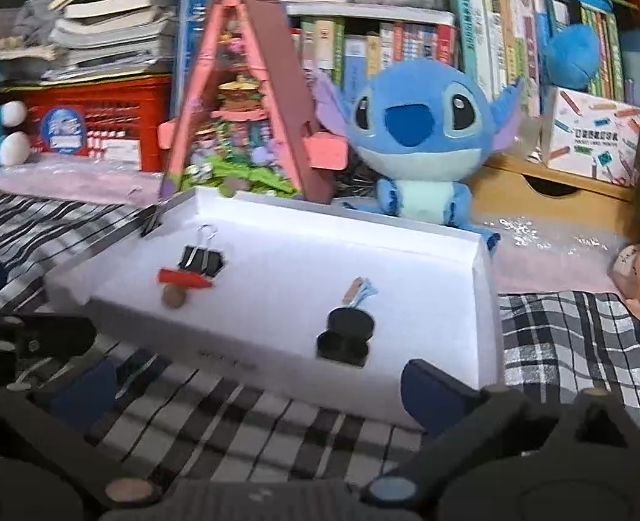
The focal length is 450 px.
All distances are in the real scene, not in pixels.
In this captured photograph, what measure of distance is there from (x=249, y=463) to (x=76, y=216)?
36.5 cm

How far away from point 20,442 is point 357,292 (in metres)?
0.29

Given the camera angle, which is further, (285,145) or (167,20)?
(167,20)

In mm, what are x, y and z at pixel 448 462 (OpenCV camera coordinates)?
(21, 32, 65)

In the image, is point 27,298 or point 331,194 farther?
point 331,194

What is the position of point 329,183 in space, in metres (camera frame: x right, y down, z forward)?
(0.011, -0.087, 0.511)

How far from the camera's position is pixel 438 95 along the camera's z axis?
0.38 m

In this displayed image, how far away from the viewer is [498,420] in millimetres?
77

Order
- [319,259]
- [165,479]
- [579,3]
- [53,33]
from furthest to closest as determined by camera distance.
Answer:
[53,33] → [579,3] → [319,259] → [165,479]

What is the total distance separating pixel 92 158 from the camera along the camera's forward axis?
1.959ft

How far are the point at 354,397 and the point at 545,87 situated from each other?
468mm

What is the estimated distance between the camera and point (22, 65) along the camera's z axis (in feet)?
1.79

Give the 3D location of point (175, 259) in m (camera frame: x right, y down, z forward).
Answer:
(-0.122, 0.000, 0.372)

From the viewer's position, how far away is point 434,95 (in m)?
0.38

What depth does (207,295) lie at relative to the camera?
0.33 m

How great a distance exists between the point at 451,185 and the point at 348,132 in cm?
11.8

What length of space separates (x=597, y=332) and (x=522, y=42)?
14.28 inches

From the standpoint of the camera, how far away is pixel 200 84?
42.9cm

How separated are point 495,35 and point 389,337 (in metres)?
0.41

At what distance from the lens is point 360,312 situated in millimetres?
320

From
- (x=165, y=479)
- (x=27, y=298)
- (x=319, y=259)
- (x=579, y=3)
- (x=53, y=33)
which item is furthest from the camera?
(x=53, y=33)

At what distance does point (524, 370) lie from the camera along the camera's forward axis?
0.27 m

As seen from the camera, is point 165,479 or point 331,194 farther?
point 331,194
